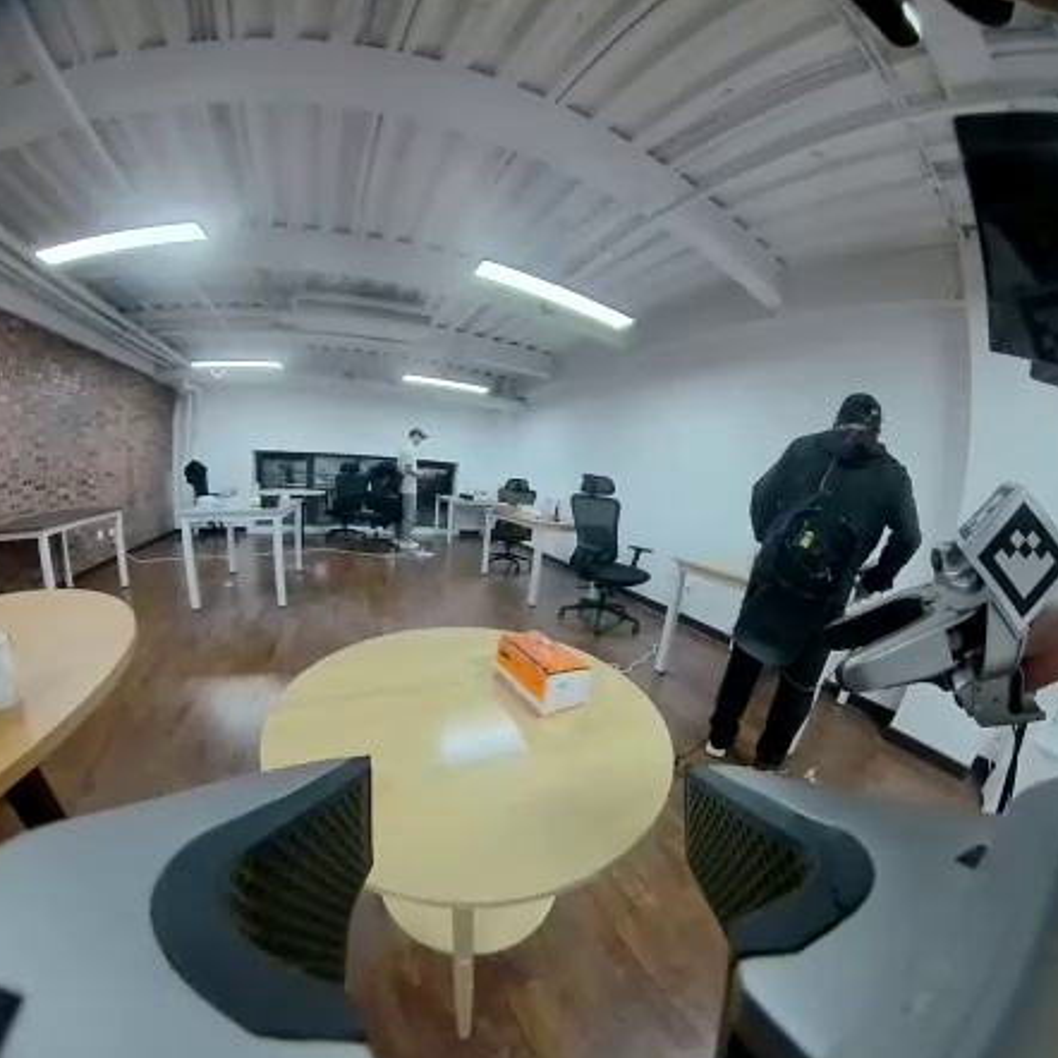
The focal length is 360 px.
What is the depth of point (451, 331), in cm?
408.1
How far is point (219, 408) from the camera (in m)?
4.229
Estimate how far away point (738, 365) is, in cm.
247.2
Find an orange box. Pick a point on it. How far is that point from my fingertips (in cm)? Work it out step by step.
Where the fingertips would meet: pixel (563, 750), depth ≈ 11.0 cm
Orange box: pixel (546, 669), depth ≈ 51.8 cm
Forward = object depth − fingertip depth = 51.8 − 11.0 = 40.8 cm
Right of the fingertips ≈ 0.5 cm
Down from the fingertips ≈ 7.1 cm
Distance = √(forward² + right² + down²) = √(40.8² + 0.5² + 7.1²) = 41.4 cm
